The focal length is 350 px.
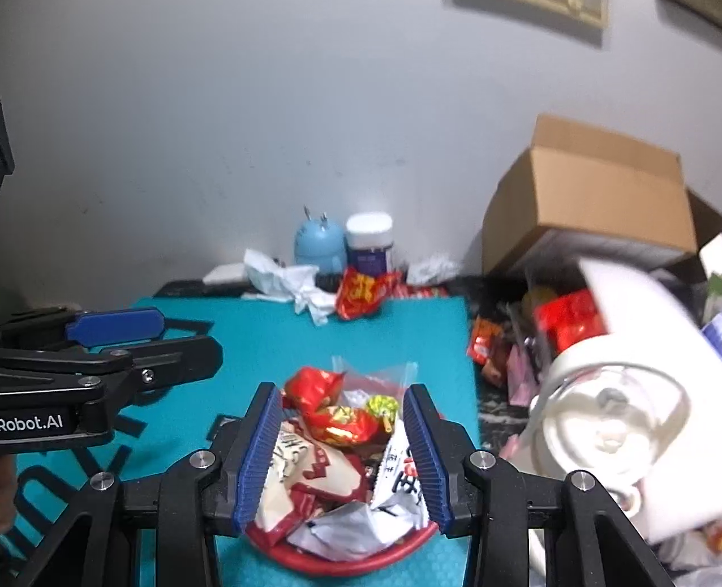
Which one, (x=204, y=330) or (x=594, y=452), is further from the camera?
(x=204, y=330)

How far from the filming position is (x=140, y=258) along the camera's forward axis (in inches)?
25.75

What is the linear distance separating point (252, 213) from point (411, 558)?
54.4 centimetres

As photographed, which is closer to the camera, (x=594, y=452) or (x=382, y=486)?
(x=594, y=452)

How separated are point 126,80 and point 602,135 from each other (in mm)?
732

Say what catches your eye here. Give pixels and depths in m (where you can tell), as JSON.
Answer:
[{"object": "cardboard box", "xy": [593, 198], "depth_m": 0.286}, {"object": "white lamp", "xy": [633, 424]}]

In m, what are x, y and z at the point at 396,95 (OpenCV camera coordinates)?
(0.054, -0.279, 0.435)

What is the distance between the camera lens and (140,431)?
13.12 inches

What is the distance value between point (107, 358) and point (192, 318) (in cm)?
46.5

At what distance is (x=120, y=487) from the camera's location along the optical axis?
0.194 ft

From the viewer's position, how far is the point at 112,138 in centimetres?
50.1

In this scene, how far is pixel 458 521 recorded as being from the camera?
63 mm

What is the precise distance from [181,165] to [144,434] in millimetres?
447

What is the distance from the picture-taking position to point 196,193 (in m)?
0.556

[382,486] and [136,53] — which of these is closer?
[382,486]

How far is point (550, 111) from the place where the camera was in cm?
40.6

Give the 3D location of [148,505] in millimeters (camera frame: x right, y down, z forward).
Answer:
(-49, 49, 59)

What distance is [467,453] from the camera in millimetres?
82
